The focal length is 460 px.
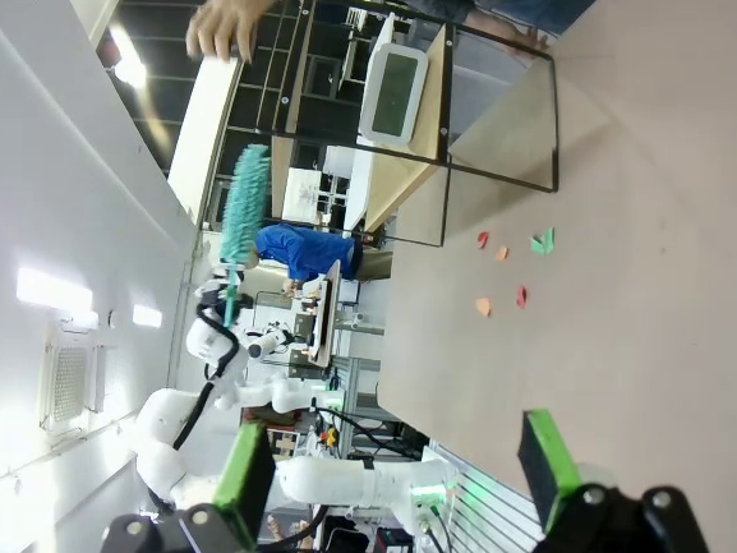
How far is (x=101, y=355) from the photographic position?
315.5 centimetres

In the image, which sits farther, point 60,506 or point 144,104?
point 144,104

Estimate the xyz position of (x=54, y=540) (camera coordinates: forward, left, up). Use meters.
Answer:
(2.183, 2.112, -1.732)

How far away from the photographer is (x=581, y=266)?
462mm

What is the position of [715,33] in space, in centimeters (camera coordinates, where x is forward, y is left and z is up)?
(27.2, -29.5, 21.2)

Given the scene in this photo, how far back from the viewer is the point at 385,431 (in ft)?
9.10

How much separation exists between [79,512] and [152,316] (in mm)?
2266

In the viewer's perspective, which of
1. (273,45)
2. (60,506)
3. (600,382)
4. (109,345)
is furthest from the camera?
(273,45)

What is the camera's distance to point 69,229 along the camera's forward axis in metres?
2.57

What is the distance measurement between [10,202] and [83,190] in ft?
2.78

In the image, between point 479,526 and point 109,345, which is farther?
point 109,345

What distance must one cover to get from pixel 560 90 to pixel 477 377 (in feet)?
1.41

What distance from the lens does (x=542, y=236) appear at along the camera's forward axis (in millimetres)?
552

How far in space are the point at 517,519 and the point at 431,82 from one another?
71.3 centimetres

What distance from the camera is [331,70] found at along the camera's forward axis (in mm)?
6779

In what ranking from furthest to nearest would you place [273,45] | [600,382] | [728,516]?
[273,45] > [600,382] > [728,516]

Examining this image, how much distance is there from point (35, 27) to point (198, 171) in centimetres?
386.1

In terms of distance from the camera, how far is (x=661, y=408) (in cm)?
31.4

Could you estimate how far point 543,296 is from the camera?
1.732ft

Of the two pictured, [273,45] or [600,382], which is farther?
[273,45]

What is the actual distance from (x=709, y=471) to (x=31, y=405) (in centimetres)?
301.9

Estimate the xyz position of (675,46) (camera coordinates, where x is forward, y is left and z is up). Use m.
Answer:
(0.326, -0.286, 0.220)

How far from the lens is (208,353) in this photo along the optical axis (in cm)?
115.3
